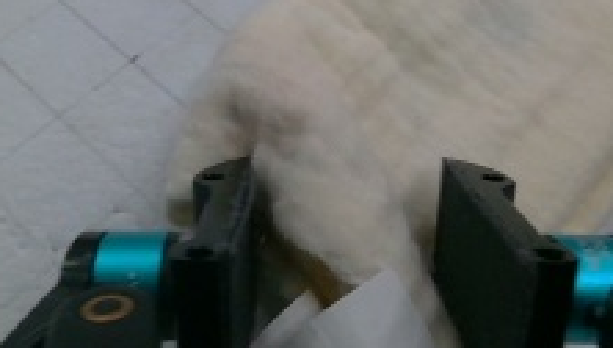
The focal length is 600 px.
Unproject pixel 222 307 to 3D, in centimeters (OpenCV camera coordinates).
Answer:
(-1.0, 1.5, 6.8)

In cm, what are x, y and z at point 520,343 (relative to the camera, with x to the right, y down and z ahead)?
(2.4, 1.9, 6.9)

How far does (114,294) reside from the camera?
6.7cm

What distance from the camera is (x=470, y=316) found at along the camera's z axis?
81mm

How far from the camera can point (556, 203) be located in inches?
4.11

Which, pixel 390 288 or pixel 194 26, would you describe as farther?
pixel 194 26

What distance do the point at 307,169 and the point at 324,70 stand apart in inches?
0.81

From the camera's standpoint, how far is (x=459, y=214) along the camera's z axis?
0.085 metres

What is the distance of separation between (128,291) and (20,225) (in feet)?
0.174

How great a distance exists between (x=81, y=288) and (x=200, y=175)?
0.025 m

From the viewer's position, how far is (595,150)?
0.357 feet

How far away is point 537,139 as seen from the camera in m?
0.109

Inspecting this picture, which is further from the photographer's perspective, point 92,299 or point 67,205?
point 67,205

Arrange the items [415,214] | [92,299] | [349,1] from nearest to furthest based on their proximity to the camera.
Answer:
1. [92,299]
2. [415,214]
3. [349,1]

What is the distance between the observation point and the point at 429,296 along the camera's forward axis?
86 mm

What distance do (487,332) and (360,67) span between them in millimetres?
56

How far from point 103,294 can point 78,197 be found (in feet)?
0.167

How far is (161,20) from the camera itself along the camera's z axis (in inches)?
5.27

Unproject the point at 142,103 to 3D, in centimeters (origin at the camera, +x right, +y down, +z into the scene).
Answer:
(-3.4, -1.5, 12.4)

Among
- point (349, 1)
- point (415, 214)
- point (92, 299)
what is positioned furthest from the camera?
point (349, 1)

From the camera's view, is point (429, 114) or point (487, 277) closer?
point (487, 277)

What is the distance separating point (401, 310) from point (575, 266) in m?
0.022

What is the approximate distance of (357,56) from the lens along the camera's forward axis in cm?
11.3
